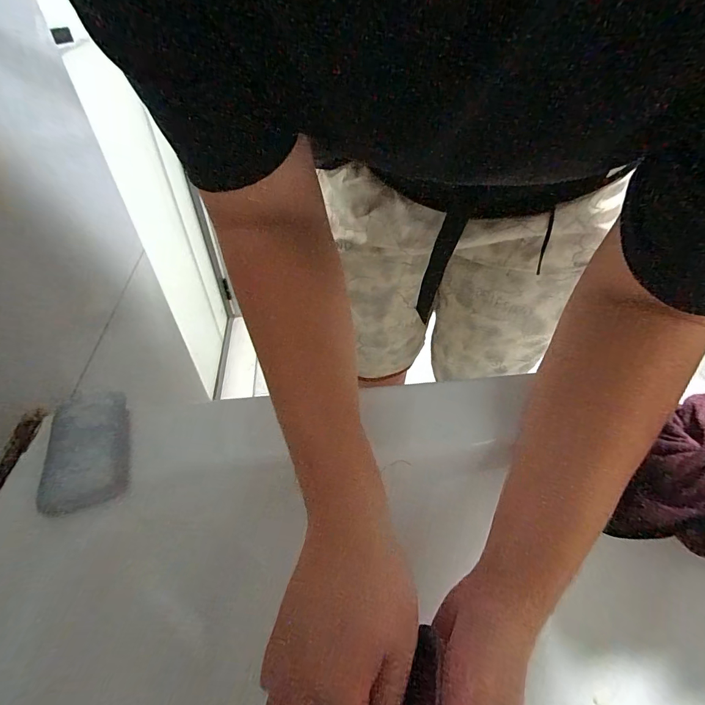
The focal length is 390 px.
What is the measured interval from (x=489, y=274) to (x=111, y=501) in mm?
484

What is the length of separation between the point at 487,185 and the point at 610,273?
0.229m

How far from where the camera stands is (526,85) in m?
0.412

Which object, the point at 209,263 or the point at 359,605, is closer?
the point at 359,605

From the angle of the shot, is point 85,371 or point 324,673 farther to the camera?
point 85,371

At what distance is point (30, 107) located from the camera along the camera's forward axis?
0.370 m

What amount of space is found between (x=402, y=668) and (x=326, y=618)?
0.051 m

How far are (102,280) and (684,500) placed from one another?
0.595 meters

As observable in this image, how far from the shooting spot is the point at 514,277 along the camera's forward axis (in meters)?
0.508

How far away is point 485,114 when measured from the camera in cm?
44.4

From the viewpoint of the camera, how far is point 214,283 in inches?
51.20

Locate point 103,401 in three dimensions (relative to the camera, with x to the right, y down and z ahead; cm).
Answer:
(-20.9, 4.1, 32.7)

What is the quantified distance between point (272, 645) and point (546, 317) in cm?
47.8

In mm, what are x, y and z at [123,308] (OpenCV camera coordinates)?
(-298, -57, 505)

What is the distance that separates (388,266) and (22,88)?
1.425 feet

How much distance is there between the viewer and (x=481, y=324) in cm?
56.5

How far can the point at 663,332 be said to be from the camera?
0.878 feet

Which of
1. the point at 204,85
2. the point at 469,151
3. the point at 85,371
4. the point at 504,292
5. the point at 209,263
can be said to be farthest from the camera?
the point at 209,263

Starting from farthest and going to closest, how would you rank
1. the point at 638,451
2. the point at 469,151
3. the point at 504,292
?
the point at 504,292 → the point at 469,151 → the point at 638,451

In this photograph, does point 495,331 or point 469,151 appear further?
point 495,331

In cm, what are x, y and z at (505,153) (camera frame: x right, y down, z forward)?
(17.6, -22.8, 44.7)

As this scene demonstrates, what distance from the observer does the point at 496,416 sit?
33.8 cm

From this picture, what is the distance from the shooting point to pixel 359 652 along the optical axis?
0.227m
